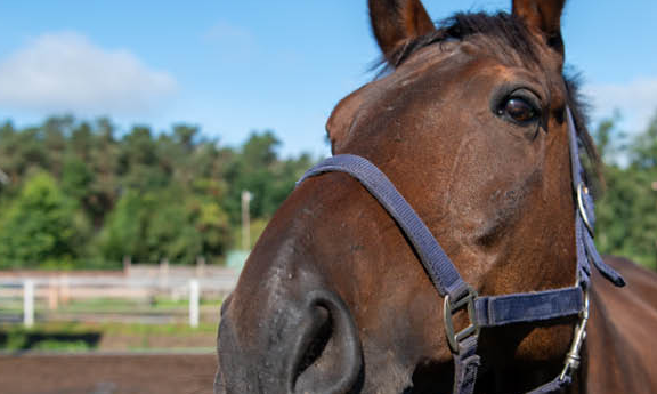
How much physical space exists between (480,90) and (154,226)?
141 feet

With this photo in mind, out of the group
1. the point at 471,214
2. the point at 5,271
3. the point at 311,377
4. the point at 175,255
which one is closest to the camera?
the point at 311,377

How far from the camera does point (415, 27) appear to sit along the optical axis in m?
1.88

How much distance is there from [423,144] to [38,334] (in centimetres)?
1599

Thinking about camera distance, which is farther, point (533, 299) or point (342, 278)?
point (533, 299)

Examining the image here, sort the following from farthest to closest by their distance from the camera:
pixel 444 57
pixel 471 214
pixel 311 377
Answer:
pixel 444 57 → pixel 471 214 → pixel 311 377

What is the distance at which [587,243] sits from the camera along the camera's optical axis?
1.65 metres

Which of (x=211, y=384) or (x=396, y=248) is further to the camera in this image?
(x=211, y=384)

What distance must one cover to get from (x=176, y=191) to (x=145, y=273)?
24.2 meters

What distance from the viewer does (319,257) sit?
112 centimetres

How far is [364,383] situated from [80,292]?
27.5 m

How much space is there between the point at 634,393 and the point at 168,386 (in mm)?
8402

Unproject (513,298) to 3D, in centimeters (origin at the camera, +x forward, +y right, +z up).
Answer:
(135, 36, -20)

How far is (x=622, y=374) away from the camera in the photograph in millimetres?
2084

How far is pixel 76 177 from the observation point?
6190 centimetres

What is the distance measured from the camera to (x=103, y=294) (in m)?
26.9

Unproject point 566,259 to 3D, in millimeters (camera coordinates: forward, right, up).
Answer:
(1533, 529, -139)

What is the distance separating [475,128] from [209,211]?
47536 millimetres

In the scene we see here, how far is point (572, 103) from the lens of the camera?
1.77 m

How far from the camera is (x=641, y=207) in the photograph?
22.2 meters

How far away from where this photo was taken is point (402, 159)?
132 cm

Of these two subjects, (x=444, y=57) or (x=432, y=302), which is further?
(x=444, y=57)

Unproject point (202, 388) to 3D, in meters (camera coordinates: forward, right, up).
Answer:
(1.47, -0.26, -0.40)
